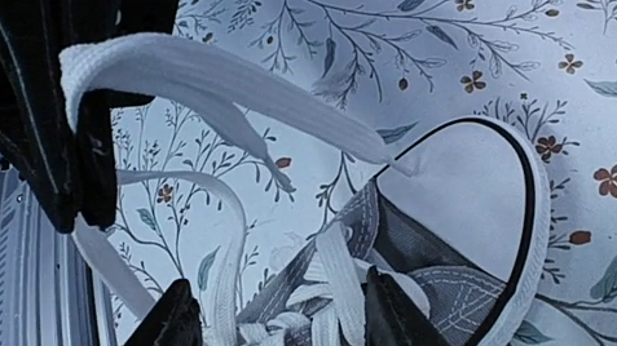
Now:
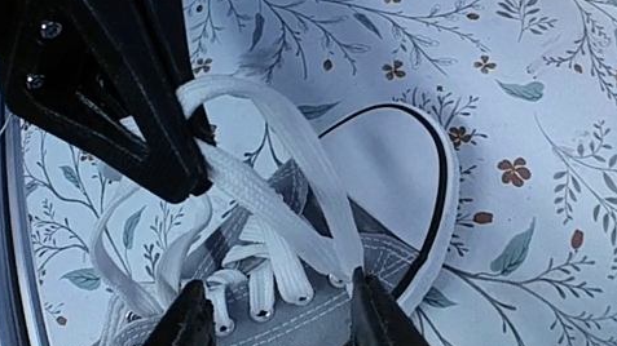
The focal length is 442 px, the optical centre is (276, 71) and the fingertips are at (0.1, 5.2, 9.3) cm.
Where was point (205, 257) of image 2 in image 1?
[270, 299]
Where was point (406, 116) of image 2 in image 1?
[485, 130]
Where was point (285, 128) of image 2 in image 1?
[359, 155]
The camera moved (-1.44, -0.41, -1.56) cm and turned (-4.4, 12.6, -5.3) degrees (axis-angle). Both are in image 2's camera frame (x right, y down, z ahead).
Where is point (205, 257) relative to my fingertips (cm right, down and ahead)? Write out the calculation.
In image 1: (270, 299)
Lens distortion: too large to triangulate
Depth ≈ 16.8 cm
Right of the camera ≈ -2.9 cm
Down from the camera ≈ 7.6 cm
Offset = (right, down, depth) − fingertips = (-2.9, 7.6, 16.8) − (0.1, 5.2, 9.3) = (-3.0, 2.4, 7.5) cm
Between the fingers? no
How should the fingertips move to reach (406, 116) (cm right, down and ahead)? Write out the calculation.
In image 1: (485, 130)
Lens distortion: too large to triangulate
Depth ≈ 18.8 cm
Right of the camera ≈ 5.8 cm
Down from the camera ≈ 2.0 cm
Offset = (right, down, depth) − fingertips = (5.8, 2.0, 18.8) − (0.1, 5.2, 9.3) = (5.7, -3.2, 9.5) cm
Between the fingers? no
